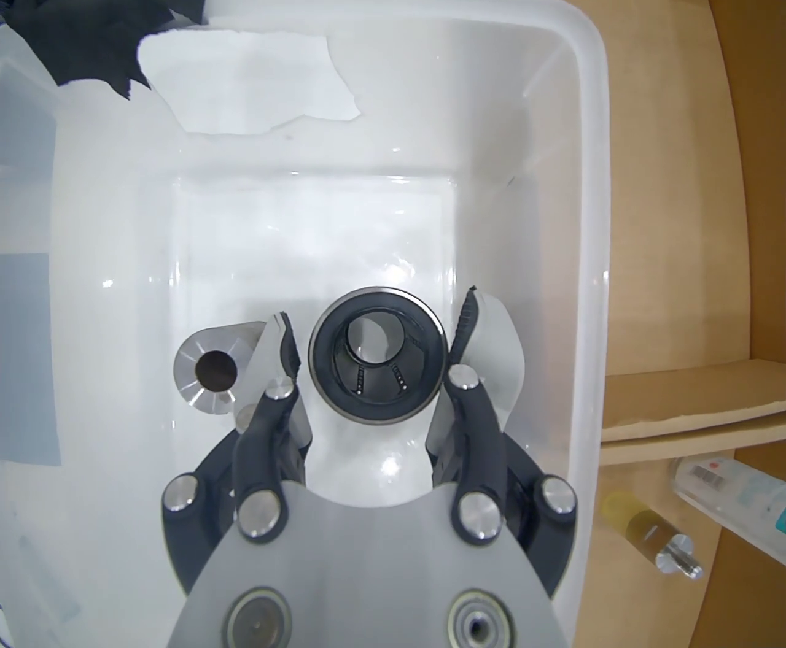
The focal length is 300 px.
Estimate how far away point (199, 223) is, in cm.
17.3
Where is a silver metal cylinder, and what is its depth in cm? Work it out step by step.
Position in the image: (213, 370)
Opposite edges: (194, 407), (225, 326)
Size in the image = sqrt((225 - 194)**2 + (407 - 326)**2) = 87 px
True size ~ 3.8 cm
Depth = focal length * true size / size in the image = 300 * 3.8 / 87 = 13.1 cm
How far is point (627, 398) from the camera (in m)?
0.14
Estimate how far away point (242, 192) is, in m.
0.17
